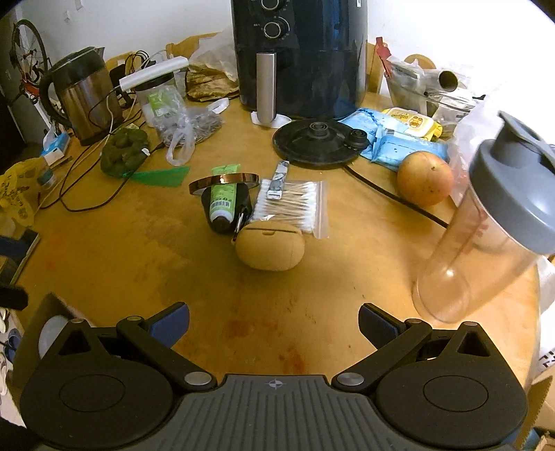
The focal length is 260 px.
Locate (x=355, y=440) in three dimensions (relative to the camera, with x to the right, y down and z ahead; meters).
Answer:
(0.015, 0.036, 0.036)

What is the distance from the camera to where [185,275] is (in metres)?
0.284

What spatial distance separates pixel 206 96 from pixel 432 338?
704mm

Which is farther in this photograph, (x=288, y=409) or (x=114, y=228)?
(x=114, y=228)

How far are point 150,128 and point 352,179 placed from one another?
47.9 centimetres

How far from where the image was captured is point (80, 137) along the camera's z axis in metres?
0.531

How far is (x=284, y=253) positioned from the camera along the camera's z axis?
9.90 inches

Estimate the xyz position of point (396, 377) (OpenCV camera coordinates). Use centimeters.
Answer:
(3.0, 3.4, 5.4)

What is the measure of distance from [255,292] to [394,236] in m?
0.179

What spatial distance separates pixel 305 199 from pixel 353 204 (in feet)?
0.232

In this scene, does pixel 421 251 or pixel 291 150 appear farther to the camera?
pixel 291 150

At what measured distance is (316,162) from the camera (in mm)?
364

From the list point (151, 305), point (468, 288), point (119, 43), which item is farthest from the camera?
point (119, 43)

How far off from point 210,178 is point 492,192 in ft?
0.854

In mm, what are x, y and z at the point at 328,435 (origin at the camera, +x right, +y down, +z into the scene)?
(10, 36, 38)

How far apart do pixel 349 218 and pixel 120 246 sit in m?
0.310

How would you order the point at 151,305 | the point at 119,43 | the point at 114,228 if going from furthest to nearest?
1. the point at 119,43
2. the point at 114,228
3. the point at 151,305

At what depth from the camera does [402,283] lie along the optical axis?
258mm

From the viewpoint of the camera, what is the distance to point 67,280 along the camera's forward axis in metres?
0.288

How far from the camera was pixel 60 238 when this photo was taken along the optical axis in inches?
13.35

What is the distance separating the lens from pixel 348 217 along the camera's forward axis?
12.53 inches

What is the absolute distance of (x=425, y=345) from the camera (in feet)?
0.249

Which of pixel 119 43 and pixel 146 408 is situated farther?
pixel 119 43
